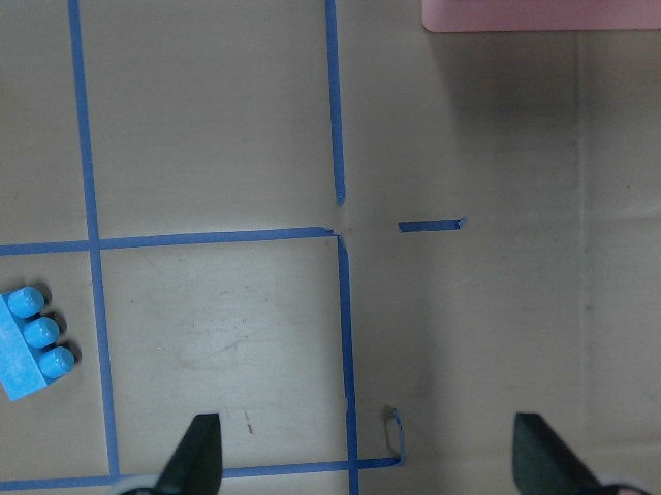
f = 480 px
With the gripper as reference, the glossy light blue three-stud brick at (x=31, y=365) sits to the left.
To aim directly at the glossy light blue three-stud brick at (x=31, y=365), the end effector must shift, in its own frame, down.
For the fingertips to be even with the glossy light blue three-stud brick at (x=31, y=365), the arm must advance 272 millimetres.
